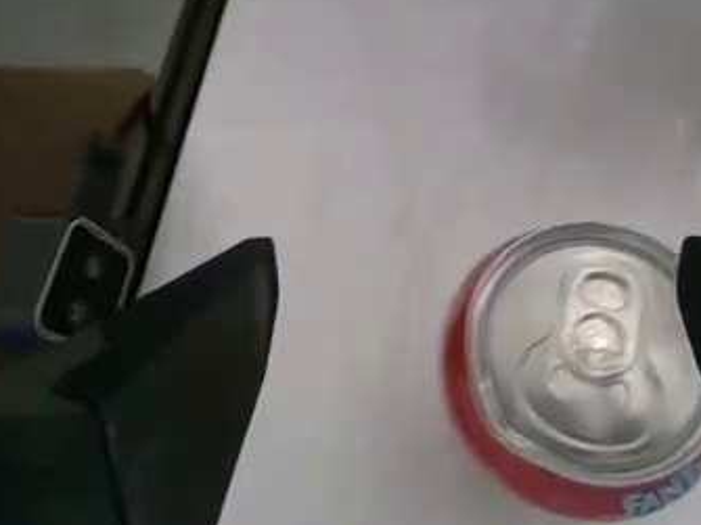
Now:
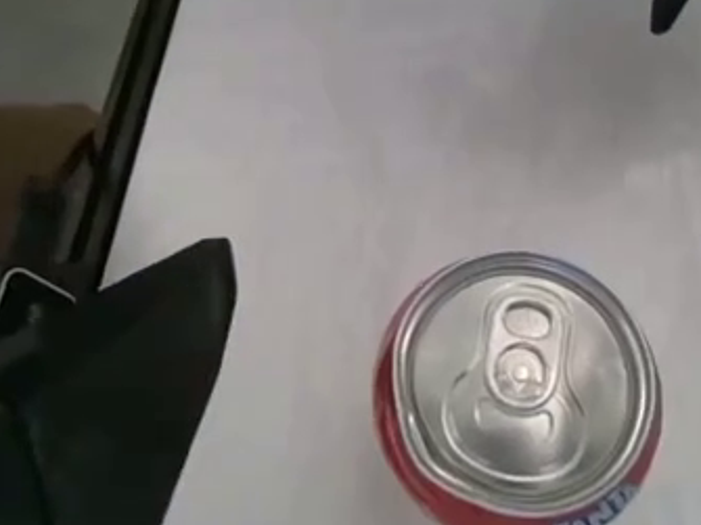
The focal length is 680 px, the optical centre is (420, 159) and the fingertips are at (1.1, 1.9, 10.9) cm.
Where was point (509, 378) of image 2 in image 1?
[585, 348]
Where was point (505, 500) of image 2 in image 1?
[578, 468]
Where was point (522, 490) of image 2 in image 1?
[595, 459]
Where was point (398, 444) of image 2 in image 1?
[470, 409]
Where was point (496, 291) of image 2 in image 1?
[573, 261]
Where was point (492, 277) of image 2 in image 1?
[568, 246]
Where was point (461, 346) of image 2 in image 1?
[536, 314]
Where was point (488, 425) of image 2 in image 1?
[563, 393]
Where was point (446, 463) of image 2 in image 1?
[521, 428]
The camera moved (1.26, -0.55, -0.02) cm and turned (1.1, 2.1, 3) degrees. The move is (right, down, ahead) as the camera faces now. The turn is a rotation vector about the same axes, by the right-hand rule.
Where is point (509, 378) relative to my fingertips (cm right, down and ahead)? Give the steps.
Match in image 1: (585, 348)
Lens distortion: small
With the camera's turn undone = (585, 348) rotated by (-1.1, -2.1, -3) degrees = (570, 352)
Disparity in x = 570 − 509 = 61 px
Pixels from centre = 570 − 420 = 150 px
Depth = (focal length × move right − pixels from centre × move ahead) ÷ disparity = (680 × 1.26 − 150 × (-0.02)) ÷ 61 = (856.8 − (-3)) ÷ 61 = 859.8 ÷ 61 = 14.1 cm
Right of the camera = (x − centre x) × depth ÷ focal length = (509 − 420) × 14.1 ÷ 680 = 1.8 cm
Down from the camera = (y − centre y) × depth ÷ focal length = (378 − 159) × 14.1 ÷ 680 = 4.5 cm
Offset = (right, down, depth) − fingertips = (1.8, 4.5, 14.1) − (1.1, 1.9, 10.9) = (0.7, 2.6, 3.2) cm
Between the fingers? no
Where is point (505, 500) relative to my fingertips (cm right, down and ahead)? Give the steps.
Match in image 1: (578, 468)
Lens distortion: small
With the camera's turn undone = (578, 468) rotated by (-1.1, -2.1, -3) degrees = (569, 473)
Disparity in x = 569 − 505 = 64 px
Pixels from centre = 569 − 420 = 149 px
Depth = (focal length × move right − pixels from centre × move ahead) ÷ disparity = (680 × 1.26 − 149 × (-0.02)) ÷ 64 = (856.8 − (-2.98)) ÷ 64 = 859.78 ÷ 64 = 13.4 cm
Right of the camera = (x − centre x) × depth ÷ focal length = (505 − 420) × 13.4 ÷ 680 = 1.7 cm
Down from the camera = (y − centre y) × depth ÷ focal length = (500 − 159) × 13.4 ÷ 680 = 6.7 cm
Offset = (right, down, depth) − fingertips = (1.7, 6.7, 13.4) − (1.1, 1.9, 10.9) = (0.6, 4.8, 2.5) cm
Between the fingers? no
